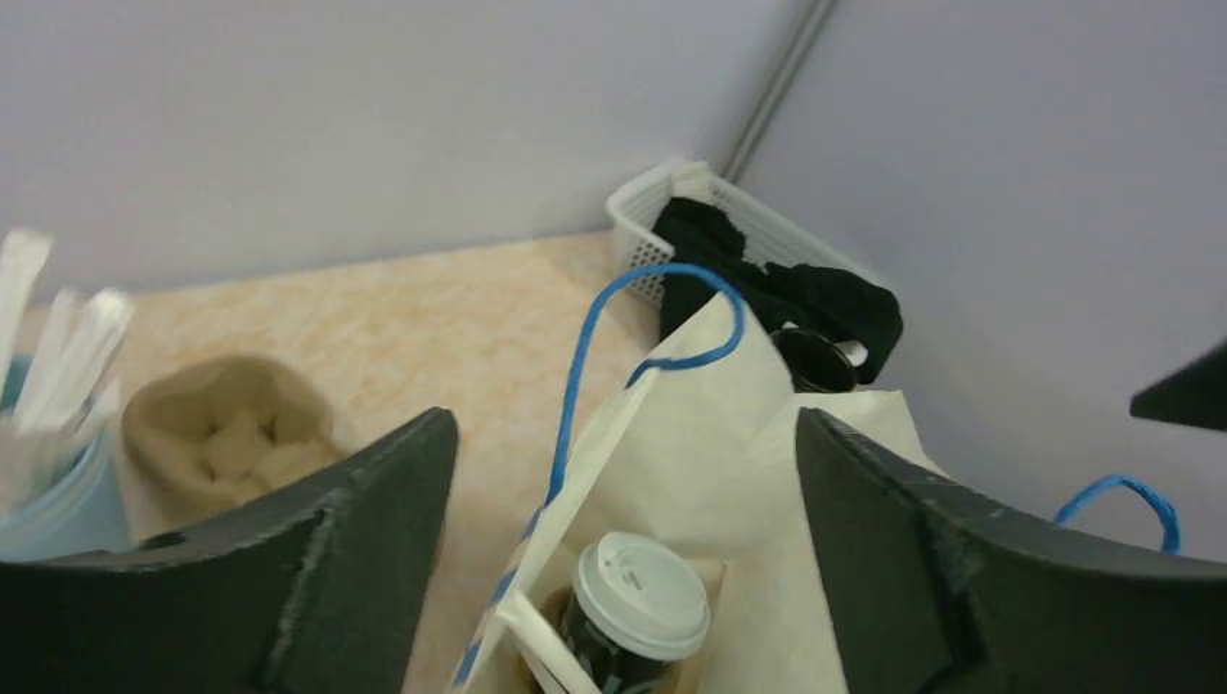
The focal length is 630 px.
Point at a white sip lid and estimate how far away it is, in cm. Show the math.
Position in the image: (641, 593)
Opposite edges: (579, 564), (708, 628)
Size in pixels = sqrt((708 - 579)**2 + (628 - 564)**2) = 144 px
Actual size ~ 8.4 cm
Depth = focal length * actual size / size in pixels = 630 * 8.4 / 144 = 36.8 cm
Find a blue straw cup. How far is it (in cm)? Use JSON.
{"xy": [70, 524], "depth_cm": 27.8}
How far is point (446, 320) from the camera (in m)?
0.646
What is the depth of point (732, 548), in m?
0.405
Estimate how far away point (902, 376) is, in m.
0.873
